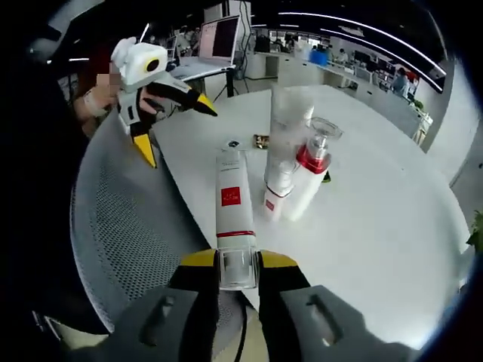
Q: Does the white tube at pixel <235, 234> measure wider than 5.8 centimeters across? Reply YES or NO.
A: NO.
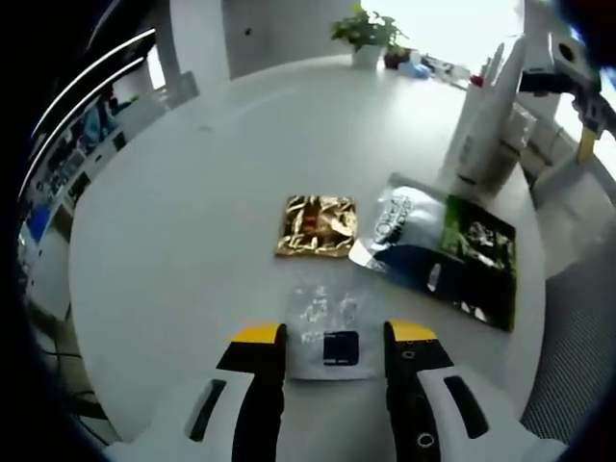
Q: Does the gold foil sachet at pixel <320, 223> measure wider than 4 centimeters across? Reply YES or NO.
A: YES.
